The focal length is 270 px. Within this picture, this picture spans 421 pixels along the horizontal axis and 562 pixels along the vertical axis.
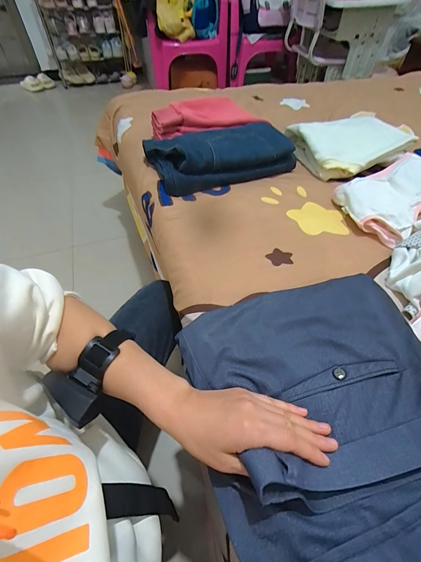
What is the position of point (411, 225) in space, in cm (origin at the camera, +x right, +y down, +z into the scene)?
(37.8, -10.3, 50.8)

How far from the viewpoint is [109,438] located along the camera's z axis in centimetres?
36.0

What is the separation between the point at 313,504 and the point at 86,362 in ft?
0.89

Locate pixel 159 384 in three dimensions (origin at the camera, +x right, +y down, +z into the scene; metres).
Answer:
(-0.057, 0.115, 0.301)

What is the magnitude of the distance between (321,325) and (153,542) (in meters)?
0.34

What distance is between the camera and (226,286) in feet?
1.42

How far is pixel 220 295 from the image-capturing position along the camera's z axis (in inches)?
16.66

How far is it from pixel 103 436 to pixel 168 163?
53.1 centimetres

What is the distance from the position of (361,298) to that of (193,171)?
0.40m

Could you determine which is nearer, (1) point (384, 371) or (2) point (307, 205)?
(1) point (384, 371)

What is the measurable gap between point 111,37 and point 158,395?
9.098 ft

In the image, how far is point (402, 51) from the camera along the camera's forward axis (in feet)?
5.51

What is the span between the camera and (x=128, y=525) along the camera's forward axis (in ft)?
1.02

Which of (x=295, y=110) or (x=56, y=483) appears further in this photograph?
(x=295, y=110)

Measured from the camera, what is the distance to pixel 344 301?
1.230ft

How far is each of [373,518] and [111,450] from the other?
0.980 ft

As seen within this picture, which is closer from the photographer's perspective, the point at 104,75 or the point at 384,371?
the point at 384,371

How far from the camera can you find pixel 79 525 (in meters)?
0.20

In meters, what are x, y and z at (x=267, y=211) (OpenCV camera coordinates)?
(0.118, -0.143, 0.554)

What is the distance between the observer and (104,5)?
1.99 meters

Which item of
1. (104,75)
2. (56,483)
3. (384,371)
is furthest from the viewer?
(104,75)

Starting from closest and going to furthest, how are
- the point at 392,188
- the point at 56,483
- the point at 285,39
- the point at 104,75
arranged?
the point at 56,483 < the point at 392,188 < the point at 285,39 < the point at 104,75

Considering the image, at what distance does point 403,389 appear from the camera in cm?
30.4
